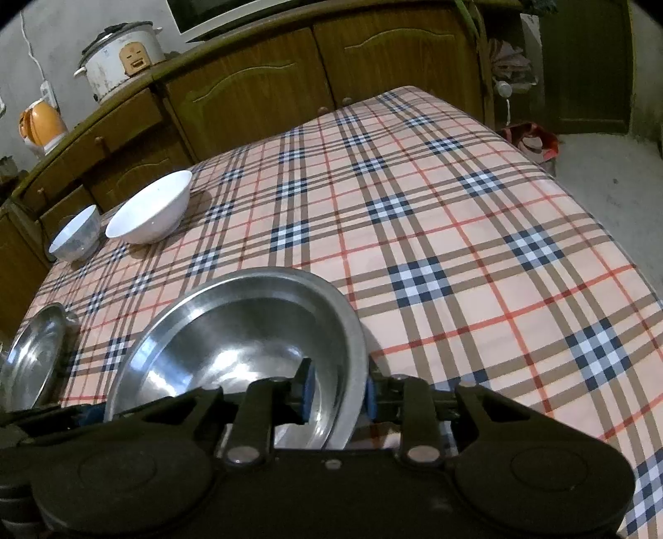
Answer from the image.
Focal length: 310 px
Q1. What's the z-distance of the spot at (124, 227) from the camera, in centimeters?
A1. 38.0 centimeters

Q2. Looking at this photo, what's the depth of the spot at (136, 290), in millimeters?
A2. 325 millimeters

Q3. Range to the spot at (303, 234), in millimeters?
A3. 301 millimeters

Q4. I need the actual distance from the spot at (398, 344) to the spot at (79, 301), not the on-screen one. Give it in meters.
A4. 0.469 meters

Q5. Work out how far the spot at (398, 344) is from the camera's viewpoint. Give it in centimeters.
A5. 19.6 centimeters

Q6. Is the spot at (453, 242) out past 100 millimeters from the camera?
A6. Yes

